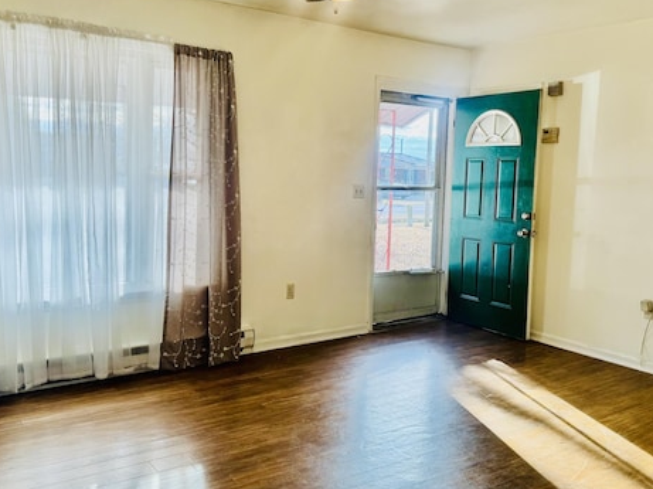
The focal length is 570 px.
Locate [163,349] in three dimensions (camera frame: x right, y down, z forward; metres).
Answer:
(-1.09, 0.70, 3.93)

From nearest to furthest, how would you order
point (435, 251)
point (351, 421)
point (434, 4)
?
point (351, 421), point (434, 4), point (435, 251)

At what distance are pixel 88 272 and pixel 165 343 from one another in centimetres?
70

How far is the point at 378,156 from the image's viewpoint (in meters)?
4.86

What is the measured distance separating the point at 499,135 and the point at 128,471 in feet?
12.2

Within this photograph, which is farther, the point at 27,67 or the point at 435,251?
the point at 435,251

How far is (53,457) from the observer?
109 inches

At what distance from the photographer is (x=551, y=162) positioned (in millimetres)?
4572

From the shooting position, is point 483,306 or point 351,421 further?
point 483,306

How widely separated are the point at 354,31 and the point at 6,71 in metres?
2.49

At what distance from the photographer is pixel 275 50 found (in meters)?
4.19

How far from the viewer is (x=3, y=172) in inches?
130

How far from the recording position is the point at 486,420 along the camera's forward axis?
3201mm

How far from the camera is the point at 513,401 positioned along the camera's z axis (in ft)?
11.4

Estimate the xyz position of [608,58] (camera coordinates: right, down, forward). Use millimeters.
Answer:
(2096, -1380, 4127)

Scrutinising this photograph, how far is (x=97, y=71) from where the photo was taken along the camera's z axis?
3.51 metres

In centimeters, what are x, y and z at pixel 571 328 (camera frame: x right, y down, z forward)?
(197, 67, 452)

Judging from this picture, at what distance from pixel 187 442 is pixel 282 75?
262 centimetres

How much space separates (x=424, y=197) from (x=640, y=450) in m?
2.94

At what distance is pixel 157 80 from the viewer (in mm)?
3716

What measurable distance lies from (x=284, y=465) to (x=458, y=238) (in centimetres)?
305

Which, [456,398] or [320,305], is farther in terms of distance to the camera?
[320,305]

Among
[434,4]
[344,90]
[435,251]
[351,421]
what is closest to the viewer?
[351,421]
